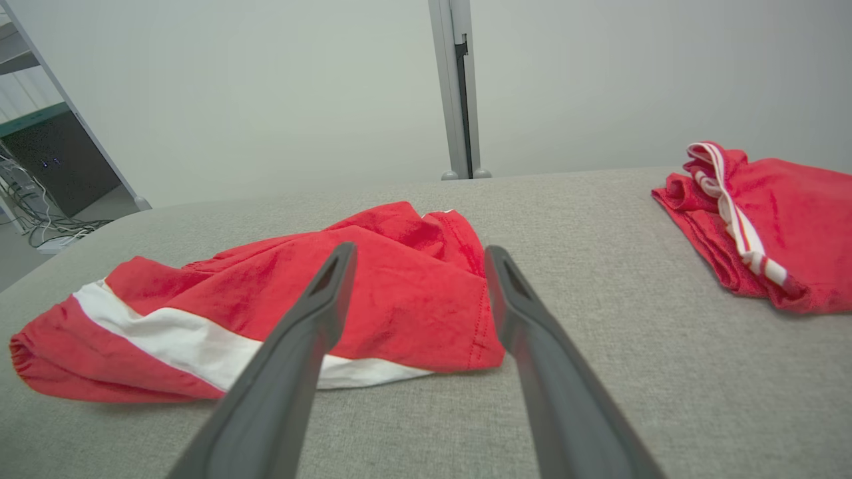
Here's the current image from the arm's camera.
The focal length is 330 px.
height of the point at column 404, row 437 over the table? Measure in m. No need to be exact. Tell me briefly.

Its height is 0.00 meters.

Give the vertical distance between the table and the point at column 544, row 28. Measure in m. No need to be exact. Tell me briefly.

It's 0.12 meters up.

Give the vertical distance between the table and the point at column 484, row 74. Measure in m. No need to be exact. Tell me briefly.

It's 0.07 meters up.

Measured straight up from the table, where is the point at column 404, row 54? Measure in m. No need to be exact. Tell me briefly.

It's 0.12 meters up.

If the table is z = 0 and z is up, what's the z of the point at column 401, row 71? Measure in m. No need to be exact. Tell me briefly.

It's 0.09 meters up.

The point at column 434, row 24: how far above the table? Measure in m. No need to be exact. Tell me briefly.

Its height is 0.16 meters.

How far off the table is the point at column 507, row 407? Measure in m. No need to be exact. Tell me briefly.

It's 0.00 meters up.

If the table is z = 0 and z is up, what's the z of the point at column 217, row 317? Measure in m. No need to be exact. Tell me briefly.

It's 0.05 meters up.

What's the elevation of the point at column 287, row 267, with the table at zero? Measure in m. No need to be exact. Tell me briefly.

Its height is 0.05 meters.

